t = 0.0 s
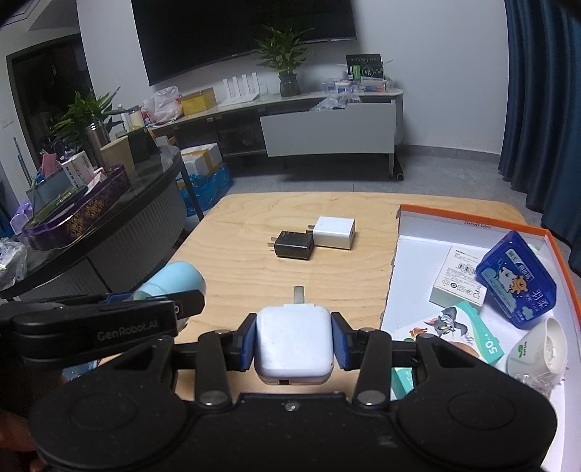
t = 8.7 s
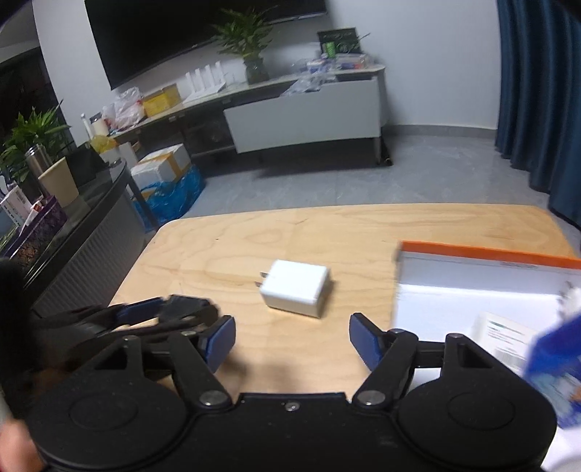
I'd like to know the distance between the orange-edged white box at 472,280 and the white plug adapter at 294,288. about 0.15 m
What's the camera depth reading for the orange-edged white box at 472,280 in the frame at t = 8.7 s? about 0.19 m
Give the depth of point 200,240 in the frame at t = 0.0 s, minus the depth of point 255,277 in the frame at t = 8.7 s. 0.15 m
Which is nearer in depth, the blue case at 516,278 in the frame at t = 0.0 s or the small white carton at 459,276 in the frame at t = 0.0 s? the blue case
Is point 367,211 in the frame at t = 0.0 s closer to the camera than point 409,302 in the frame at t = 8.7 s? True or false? false
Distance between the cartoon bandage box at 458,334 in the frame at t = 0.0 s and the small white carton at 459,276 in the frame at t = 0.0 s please about 0.08 m
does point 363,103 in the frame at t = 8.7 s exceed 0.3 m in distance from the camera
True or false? true
